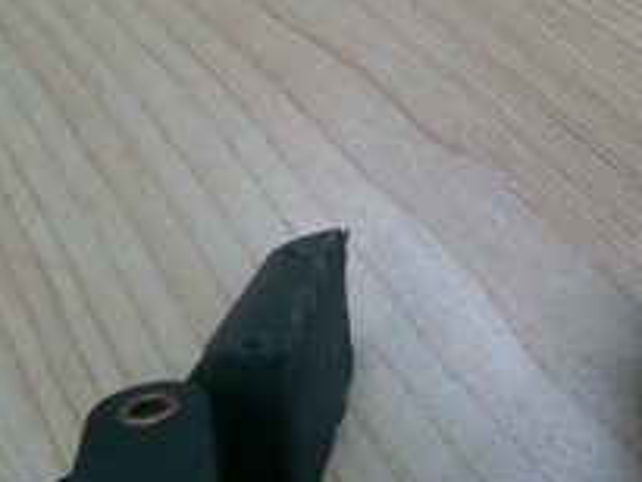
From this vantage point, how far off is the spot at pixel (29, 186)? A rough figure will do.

14 centimetres

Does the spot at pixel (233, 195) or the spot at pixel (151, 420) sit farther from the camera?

The spot at pixel (233, 195)

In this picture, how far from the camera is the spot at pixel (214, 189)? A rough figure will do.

13 centimetres

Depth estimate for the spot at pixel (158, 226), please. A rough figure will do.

13 centimetres

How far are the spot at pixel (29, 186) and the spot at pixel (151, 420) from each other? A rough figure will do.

9 centimetres

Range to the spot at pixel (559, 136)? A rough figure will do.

13 centimetres

